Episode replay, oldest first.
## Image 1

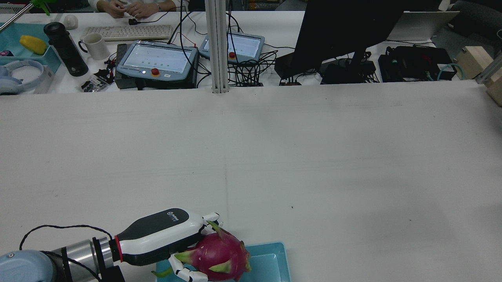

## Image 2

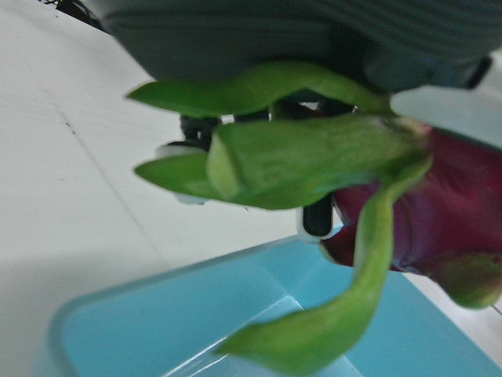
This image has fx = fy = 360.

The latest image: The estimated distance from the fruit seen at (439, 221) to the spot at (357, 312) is 4.4 cm.
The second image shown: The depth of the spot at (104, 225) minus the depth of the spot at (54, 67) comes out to -18.2 cm.
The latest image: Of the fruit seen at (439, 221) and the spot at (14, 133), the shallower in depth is the fruit seen at (439, 221).
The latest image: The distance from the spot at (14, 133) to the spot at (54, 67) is 20.6 cm.
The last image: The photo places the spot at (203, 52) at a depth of 8.4 cm.
